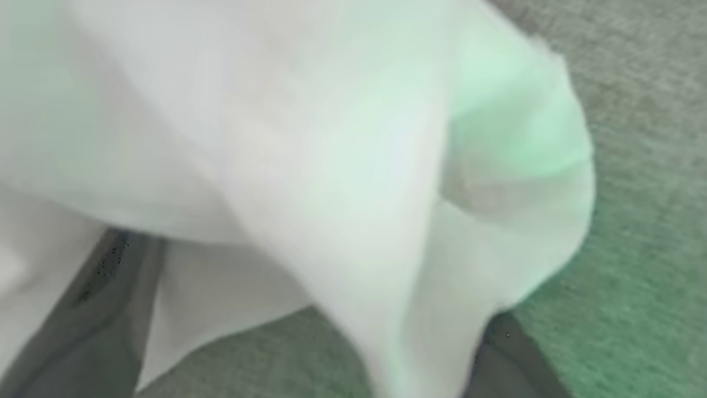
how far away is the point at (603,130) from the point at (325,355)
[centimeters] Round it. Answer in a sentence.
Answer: The distance of the point at (325,355) from the point at (603,130) is about 5 cm.
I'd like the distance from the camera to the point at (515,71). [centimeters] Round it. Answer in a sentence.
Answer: The estimated depth of the point at (515,71) from the camera is 9 cm.
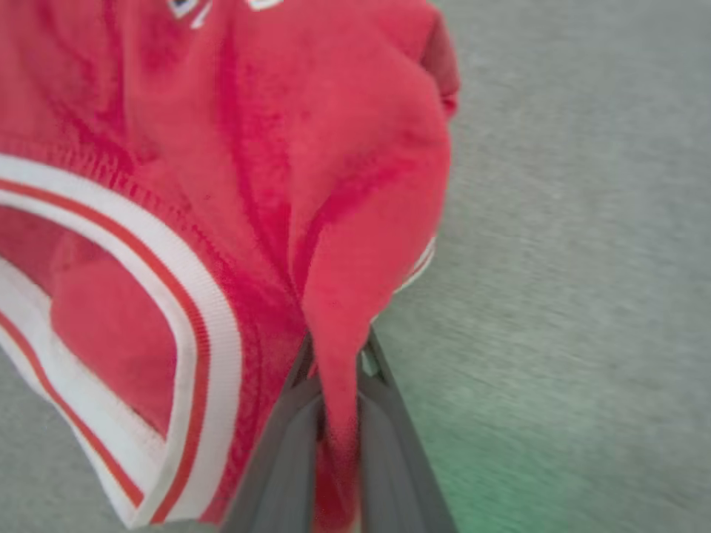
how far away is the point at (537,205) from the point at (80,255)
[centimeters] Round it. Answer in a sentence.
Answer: The distance of the point at (80,255) from the point at (537,205) is about 16 cm.
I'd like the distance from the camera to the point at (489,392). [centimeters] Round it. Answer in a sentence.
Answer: The estimated depth of the point at (489,392) from the camera is 12 cm.
